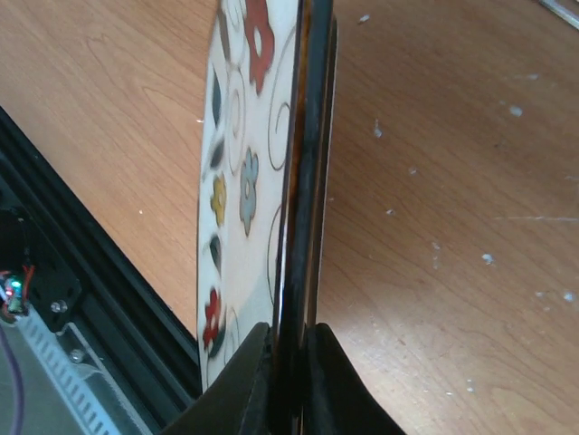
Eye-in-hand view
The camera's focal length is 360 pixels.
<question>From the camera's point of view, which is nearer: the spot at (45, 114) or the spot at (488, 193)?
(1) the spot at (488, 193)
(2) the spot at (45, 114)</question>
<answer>1</answer>
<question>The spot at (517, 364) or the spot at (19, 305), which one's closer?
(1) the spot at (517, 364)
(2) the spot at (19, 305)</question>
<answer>1</answer>
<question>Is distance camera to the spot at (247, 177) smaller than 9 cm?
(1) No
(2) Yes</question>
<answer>1</answer>
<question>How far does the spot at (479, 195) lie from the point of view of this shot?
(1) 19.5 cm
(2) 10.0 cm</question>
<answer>1</answer>
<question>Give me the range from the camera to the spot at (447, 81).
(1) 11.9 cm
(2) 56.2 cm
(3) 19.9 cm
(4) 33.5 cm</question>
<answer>3</answer>
